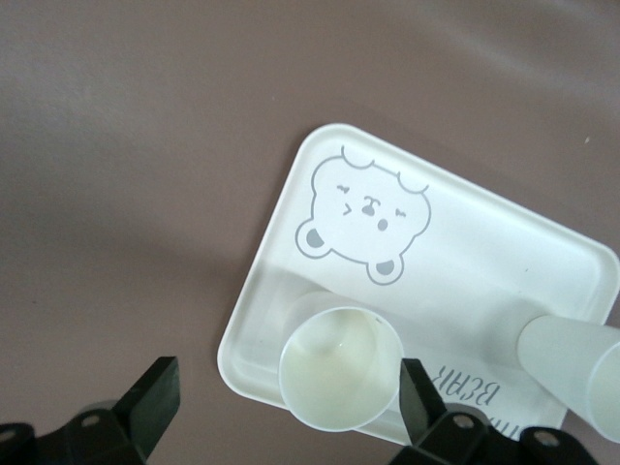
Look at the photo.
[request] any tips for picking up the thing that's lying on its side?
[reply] grip it gently around the sides so it doesn't roll away or get squashed.
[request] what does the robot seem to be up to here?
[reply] arranging cups on a tray
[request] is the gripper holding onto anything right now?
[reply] it doesn't look like it's holding anything, since the jaws are wide open, though the right one is right by the upright cup.
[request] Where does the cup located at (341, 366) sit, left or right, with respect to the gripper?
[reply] right
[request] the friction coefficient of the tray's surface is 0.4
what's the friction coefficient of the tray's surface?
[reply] 0.4
